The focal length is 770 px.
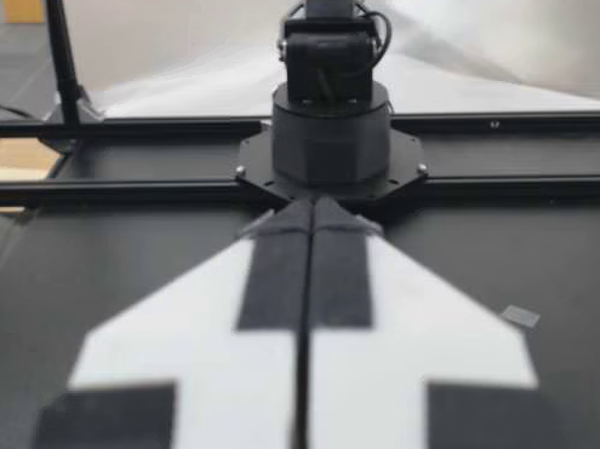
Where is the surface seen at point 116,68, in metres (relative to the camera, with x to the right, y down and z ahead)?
(-0.257, -0.220, 1.088)

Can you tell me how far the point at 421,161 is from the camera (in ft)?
2.699

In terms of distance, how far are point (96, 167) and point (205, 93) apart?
247 millimetres

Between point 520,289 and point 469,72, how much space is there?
0.528 metres

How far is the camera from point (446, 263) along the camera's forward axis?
70.3 centimetres

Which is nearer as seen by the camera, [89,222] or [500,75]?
[89,222]

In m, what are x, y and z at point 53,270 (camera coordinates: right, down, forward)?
(-0.228, 0.043, 0.717)

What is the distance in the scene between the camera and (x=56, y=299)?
0.674m

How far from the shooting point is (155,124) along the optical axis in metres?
1.002

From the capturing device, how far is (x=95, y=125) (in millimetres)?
1010

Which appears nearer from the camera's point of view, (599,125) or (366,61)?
(366,61)

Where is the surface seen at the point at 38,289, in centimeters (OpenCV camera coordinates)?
(-23.3, 5.8, 68.8)

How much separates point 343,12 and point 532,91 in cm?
48.8

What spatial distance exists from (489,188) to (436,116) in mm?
203

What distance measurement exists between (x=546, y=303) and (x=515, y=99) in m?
0.491

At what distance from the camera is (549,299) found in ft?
2.133

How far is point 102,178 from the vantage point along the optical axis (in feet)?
2.945

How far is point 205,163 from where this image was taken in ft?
3.025

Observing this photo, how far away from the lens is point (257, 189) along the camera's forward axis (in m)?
0.802

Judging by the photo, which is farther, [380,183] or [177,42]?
[177,42]

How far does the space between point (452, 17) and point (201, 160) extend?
41.9cm
